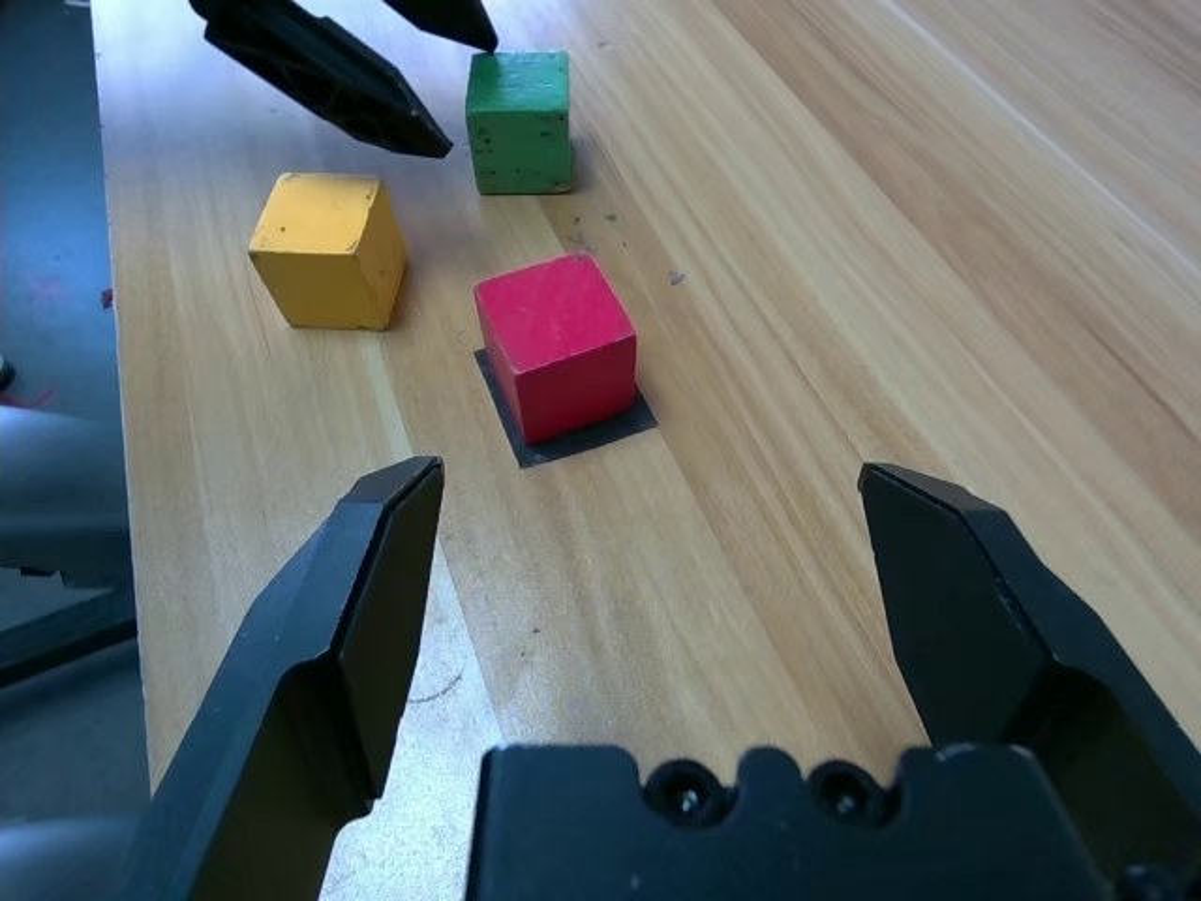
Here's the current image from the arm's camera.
<question>Which side edge of the image does the yellow block at [327, 244] fail to be nearer to than the red block at [560, 342], left or right?</question>
<answer>Right.</answer>
<question>Reading the picture like a line of English text, which of the yellow block at [327, 244] or the red block at [560, 342] would you reach last?</question>
<answer>The red block.</answer>
<question>Taking image rows numbered from the bottom, is the row of the red block at [560, 342] minus the row of the green block at [518, 94] negative or positive?</question>
<answer>Negative.</answer>
